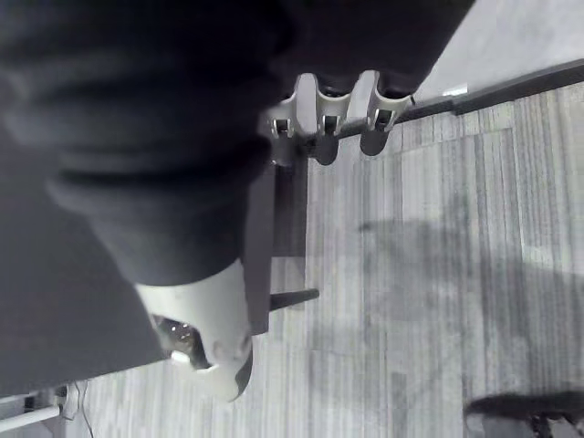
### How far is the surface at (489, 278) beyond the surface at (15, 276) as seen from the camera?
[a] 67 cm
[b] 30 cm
b

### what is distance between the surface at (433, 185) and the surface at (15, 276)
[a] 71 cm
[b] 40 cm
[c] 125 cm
a

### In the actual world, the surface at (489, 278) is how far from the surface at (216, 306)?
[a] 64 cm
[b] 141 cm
a

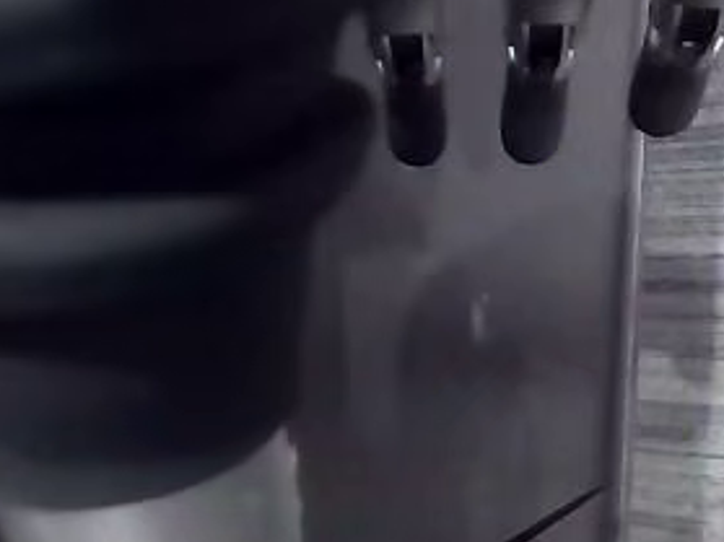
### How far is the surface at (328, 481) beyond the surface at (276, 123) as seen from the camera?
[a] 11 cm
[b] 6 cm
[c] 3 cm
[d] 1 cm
a

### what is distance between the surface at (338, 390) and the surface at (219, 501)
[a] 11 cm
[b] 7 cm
a

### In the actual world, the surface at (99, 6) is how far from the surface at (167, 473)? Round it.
3 cm

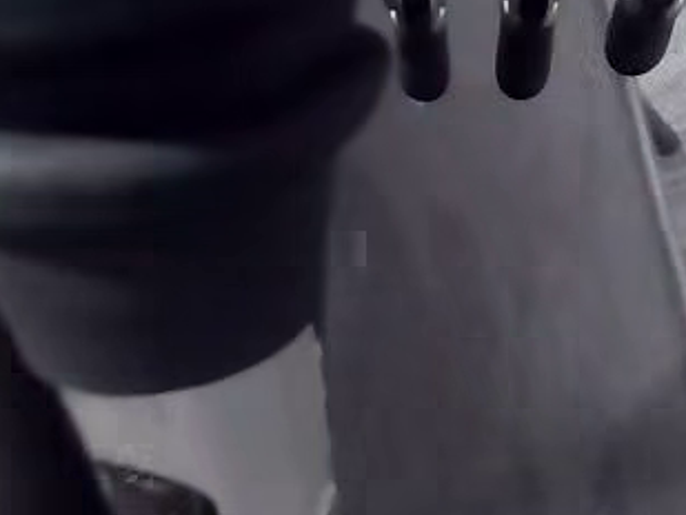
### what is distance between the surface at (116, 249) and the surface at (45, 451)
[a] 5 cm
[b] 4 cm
a

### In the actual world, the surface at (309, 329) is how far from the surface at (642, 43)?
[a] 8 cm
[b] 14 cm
b

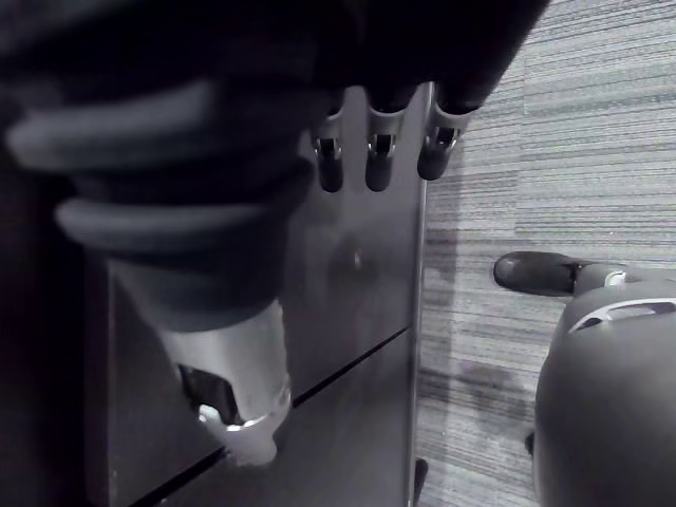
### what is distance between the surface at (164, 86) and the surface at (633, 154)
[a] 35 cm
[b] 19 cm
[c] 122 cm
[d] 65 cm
d

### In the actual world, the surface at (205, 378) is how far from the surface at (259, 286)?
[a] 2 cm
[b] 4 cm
a

